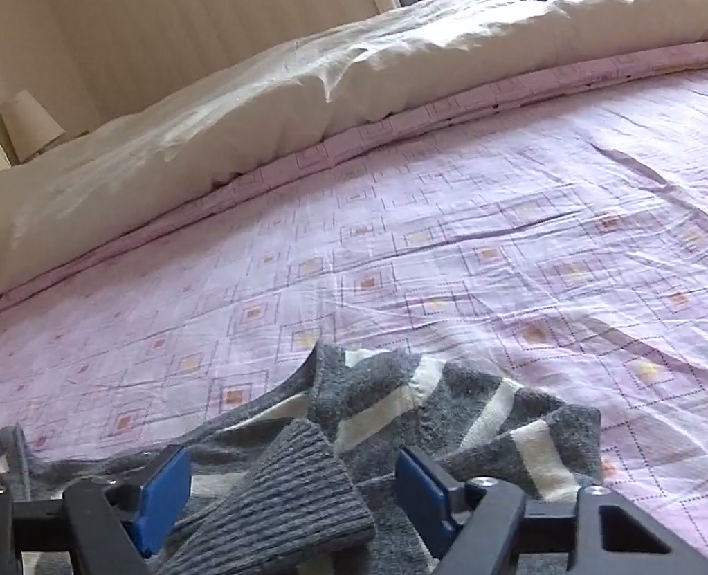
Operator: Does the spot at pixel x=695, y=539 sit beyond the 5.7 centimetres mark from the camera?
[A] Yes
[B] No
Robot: [A] Yes
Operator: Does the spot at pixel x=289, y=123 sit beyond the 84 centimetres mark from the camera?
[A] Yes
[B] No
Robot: [B] No
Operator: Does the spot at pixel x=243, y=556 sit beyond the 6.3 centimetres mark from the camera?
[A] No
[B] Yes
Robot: [B] Yes
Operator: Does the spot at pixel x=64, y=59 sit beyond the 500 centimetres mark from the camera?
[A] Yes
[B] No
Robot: [B] No
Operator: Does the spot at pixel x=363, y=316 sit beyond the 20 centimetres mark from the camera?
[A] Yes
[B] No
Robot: [A] Yes
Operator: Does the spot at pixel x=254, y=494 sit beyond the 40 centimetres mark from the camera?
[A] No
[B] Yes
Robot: [A] No
